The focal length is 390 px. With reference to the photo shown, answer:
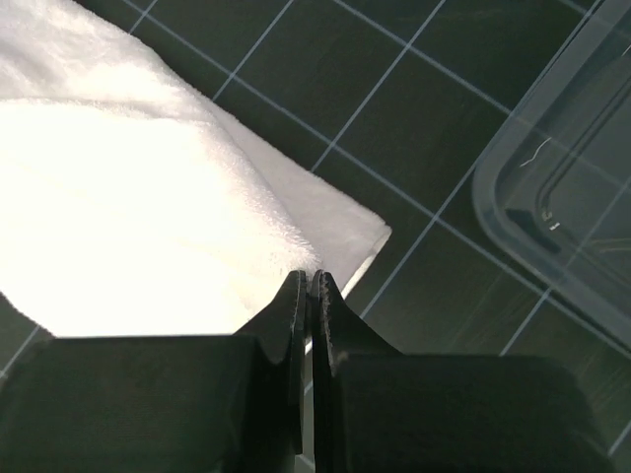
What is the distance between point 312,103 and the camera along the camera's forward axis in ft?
1.081

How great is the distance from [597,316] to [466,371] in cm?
31.1

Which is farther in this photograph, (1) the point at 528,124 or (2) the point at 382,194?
(2) the point at 382,194

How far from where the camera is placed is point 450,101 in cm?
32.1

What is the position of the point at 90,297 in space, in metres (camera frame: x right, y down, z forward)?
(-0.170, 0.046, 0.287)

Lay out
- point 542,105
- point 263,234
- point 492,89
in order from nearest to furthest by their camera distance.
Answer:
1. point 263,234
2. point 542,105
3. point 492,89

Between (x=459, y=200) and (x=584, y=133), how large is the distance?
11.5 centimetres

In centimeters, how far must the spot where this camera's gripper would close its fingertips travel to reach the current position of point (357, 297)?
16.8

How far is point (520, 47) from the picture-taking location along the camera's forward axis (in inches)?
12.64

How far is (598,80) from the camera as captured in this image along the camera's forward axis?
313 millimetres

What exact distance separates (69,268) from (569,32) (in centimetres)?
44.3

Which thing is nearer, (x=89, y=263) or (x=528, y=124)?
(x=528, y=124)

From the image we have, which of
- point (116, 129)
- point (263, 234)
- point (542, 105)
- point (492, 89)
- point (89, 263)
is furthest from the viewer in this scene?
point (492, 89)

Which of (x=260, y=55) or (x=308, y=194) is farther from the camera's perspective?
(x=260, y=55)

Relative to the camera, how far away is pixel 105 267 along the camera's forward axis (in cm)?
27.3

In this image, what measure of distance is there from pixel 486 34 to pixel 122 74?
0.291 meters

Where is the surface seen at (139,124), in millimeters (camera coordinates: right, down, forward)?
(-102, -64, 220)

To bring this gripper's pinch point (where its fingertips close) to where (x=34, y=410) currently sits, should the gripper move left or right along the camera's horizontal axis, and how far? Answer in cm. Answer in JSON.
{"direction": "left", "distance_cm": 2.0}

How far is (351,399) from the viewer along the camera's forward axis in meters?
0.033

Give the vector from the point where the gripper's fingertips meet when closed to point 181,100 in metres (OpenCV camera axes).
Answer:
(-0.083, -0.105, 0.095)

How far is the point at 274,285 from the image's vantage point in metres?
0.160

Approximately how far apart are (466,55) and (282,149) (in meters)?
0.175

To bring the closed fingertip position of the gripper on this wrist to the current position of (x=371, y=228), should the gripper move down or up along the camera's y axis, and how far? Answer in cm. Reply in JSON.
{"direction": "up", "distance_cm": 2.4}

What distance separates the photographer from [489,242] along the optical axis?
307 mm

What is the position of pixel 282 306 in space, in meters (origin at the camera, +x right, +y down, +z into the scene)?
(-0.009, 0.019, 0.106)

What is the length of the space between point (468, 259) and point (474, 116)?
0.389ft

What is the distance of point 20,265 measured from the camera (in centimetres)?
30.1
